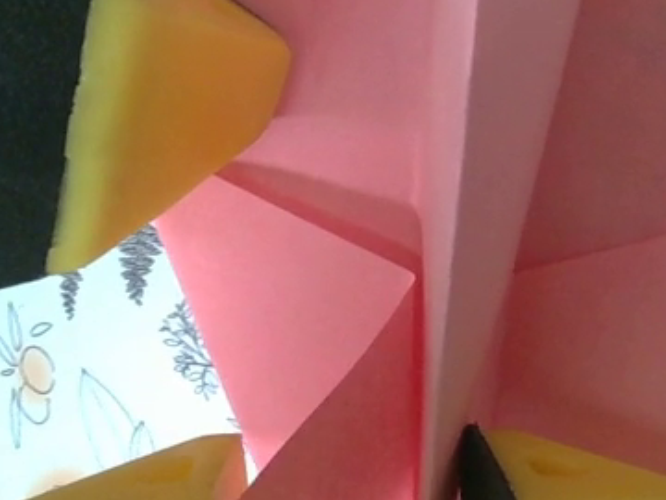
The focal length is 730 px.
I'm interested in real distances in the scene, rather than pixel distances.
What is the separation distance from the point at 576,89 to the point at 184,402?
0.091 metres

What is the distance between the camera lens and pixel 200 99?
0.086m

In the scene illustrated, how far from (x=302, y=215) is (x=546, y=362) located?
0.044 m

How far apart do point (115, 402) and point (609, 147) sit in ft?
0.352

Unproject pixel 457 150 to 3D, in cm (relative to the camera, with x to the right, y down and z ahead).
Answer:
(1.7, -1.3, 9.6)

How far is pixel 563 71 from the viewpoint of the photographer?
0.096m

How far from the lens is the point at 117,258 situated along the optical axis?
144 millimetres

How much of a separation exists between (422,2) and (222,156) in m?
0.037

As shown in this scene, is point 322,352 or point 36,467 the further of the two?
point 36,467

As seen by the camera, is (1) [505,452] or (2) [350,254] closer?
(1) [505,452]

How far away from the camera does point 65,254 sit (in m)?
0.080

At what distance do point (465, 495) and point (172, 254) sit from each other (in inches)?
2.65

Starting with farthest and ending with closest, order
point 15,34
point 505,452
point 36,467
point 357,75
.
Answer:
point 36,467 → point 357,75 → point 505,452 → point 15,34

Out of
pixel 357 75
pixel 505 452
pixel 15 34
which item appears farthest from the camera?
pixel 357 75

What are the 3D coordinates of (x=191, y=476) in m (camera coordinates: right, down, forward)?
(-0.015, 0.024, 0.079)

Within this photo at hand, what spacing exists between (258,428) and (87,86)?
0.080m

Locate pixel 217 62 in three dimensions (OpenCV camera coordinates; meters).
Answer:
(-0.014, -0.022, 0.085)

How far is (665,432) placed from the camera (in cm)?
9.8

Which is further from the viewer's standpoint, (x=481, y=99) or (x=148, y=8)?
(x=481, y=99)

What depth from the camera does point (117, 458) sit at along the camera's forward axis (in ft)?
0.499

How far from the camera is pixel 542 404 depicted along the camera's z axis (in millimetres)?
105

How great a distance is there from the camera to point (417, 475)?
0.104m

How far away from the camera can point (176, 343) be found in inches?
5.51
